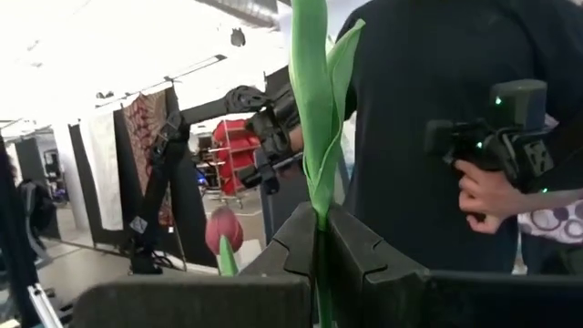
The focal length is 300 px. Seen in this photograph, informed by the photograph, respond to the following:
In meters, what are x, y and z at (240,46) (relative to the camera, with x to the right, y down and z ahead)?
(-0.717, -1.646, 4.023)

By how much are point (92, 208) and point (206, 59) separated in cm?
245.4

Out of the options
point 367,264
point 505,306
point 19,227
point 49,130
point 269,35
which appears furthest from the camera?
point 49,130

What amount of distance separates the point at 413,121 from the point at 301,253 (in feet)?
1.740

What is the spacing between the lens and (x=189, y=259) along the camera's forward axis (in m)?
2.855

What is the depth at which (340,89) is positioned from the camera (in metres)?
0.100

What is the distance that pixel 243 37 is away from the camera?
4.007 meters

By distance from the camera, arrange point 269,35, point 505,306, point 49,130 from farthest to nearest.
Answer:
point 49,130, point 269,35, point 505,306

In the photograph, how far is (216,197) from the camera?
5061mm

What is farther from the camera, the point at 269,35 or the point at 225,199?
the point at 225,199

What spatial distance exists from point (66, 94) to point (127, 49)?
3.755ft

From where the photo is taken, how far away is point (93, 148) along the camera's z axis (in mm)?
3406

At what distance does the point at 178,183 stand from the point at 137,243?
2012 mm

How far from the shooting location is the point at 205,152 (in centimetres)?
509.5

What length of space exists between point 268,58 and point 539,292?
163.38 inches

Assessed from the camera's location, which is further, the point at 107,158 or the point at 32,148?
the point at 32,148

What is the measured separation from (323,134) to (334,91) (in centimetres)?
1.5

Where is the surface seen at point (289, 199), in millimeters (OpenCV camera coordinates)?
(-21, 171, 1503)

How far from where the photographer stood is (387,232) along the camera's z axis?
0.572m

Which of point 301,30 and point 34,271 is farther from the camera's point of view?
point 34,271

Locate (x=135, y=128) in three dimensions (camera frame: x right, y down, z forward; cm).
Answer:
(-158.4, -38.4, 293.8)

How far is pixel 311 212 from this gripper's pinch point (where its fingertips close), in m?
0.017

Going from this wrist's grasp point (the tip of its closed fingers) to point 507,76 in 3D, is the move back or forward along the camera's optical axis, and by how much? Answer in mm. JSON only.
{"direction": "forward", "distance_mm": 368}

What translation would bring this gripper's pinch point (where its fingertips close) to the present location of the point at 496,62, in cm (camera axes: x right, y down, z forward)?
(32.5, -19.1, 37.2)

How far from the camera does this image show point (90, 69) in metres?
4.034

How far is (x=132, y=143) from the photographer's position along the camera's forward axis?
301.2cm

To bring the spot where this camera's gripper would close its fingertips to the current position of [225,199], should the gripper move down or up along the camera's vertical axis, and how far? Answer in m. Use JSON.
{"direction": "down", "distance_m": 0.554}
